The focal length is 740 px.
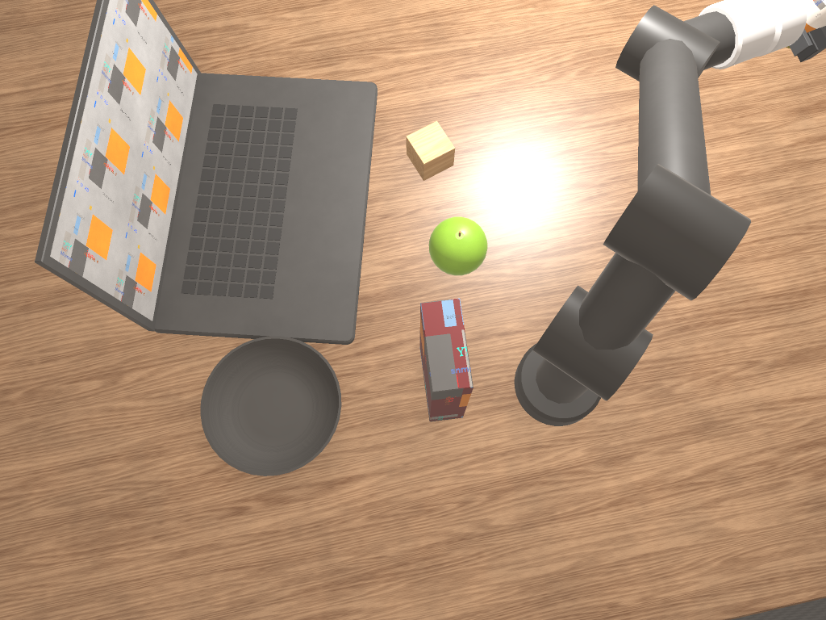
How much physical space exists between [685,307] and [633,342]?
0.281 metres

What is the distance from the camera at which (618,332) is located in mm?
628

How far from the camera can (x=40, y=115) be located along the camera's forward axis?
0.979 m

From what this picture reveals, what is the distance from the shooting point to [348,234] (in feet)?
2.988

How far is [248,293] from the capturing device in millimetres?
887

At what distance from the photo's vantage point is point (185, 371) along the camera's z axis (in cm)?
87.1

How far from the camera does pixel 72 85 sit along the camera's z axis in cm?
99.2

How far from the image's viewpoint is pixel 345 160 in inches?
37.09

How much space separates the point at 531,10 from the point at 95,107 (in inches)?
23.62

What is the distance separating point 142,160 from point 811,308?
0.809m

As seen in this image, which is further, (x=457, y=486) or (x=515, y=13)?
(x=515, y=13)

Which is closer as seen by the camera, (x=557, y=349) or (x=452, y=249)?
(x=557, y=349)

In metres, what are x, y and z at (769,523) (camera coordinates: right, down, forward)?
(0.394, 0.236, 0.815)

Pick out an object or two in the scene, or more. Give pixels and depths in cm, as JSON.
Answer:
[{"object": "laptop", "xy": [209, 190], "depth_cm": 92.9}, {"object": "cube", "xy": [430, 150], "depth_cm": 90.9}]

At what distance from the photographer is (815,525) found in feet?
2.671

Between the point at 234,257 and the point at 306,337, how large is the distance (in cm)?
13.7

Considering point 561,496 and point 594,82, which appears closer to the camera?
point 561,496

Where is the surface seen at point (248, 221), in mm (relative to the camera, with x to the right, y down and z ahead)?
(-204, -110, 916)
